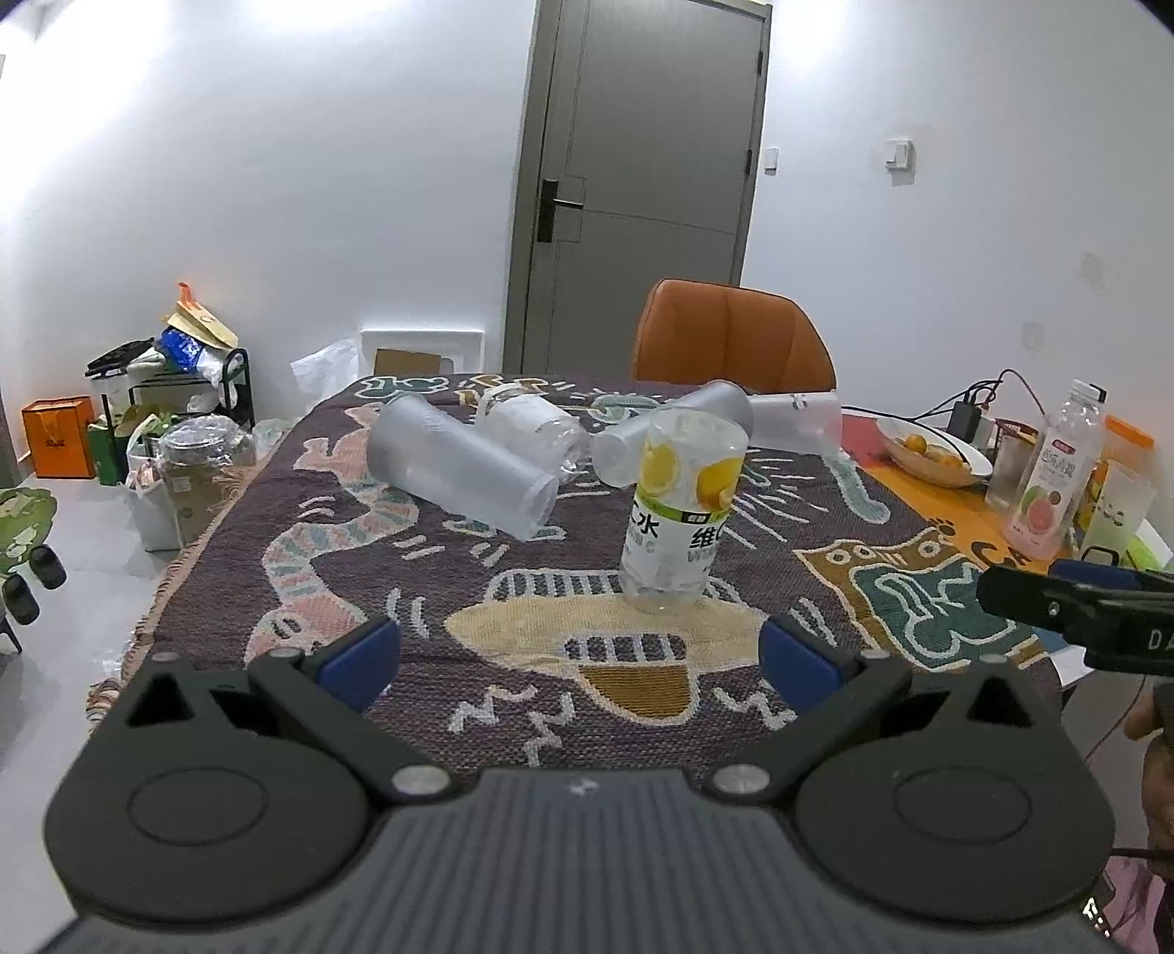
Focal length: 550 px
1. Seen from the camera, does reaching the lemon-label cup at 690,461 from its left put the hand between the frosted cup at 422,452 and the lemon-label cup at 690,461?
yes
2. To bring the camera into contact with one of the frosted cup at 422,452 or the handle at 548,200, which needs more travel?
the handle
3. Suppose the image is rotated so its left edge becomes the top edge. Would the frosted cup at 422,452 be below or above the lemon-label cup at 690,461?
above
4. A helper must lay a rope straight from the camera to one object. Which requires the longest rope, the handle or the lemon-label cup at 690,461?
the handle
